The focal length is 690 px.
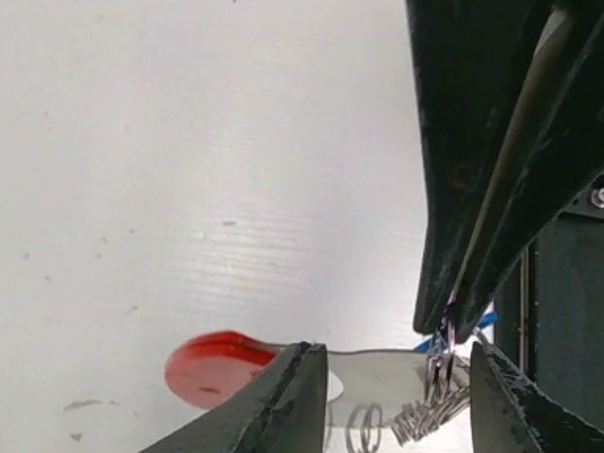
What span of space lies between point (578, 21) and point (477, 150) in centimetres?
3.0

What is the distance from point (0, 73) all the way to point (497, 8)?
393mm

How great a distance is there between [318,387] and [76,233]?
300mm

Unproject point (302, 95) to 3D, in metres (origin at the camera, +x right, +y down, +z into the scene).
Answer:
(0.002, -0.084, 0.453)

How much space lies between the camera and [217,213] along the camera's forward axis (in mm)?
417

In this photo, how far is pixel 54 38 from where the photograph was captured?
43.9 centimetres

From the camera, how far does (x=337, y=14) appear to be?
0.479 m

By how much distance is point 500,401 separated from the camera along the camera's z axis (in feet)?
0.333

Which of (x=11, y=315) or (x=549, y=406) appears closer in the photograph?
(x=549, y=406)

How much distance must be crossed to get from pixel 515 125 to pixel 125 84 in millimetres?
362

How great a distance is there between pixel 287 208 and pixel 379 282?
0.237 ft

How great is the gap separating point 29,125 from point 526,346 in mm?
326

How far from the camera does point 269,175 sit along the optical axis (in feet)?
1.412

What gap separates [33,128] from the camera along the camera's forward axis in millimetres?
418

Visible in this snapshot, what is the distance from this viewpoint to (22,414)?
1.195ft

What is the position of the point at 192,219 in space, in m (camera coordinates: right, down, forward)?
(-0.062, -0.003, 0.413)

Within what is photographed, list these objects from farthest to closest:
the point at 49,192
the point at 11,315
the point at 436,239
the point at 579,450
1. the point at 49,192
2. the point at 11,315
3. the point at 436,239
4. the point at 579,450

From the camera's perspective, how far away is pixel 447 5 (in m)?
0.094

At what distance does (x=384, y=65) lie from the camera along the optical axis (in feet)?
1.549

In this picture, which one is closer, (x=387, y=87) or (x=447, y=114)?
(x=447, y=114)

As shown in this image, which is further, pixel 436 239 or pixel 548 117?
pixel 436 239

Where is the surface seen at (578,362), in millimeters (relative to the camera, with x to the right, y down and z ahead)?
(180, 89, 422)

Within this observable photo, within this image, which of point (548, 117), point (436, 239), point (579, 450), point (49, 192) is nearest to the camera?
point (579, 450)
